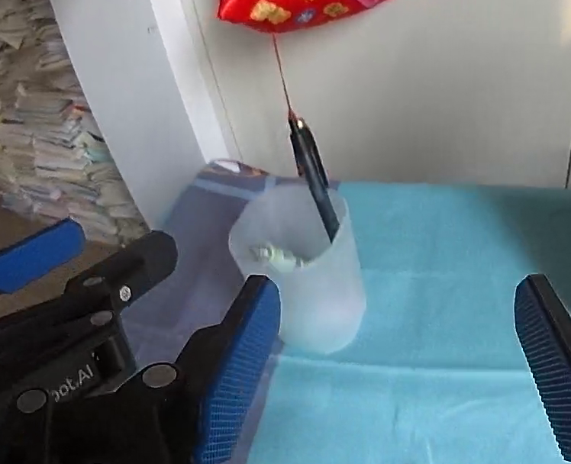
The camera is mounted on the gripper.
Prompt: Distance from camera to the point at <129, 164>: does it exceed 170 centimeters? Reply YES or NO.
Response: NO

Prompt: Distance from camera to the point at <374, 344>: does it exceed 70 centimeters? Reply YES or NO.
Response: NO

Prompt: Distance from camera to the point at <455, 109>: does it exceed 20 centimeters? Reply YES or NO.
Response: YES

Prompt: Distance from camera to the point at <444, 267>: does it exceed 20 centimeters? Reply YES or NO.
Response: YES

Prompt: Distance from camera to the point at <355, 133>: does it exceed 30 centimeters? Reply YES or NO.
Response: YES

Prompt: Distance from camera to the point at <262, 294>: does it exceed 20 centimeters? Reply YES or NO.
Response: NO

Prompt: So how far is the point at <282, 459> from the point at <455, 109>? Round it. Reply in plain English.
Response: They're about 48 centimeters apart.

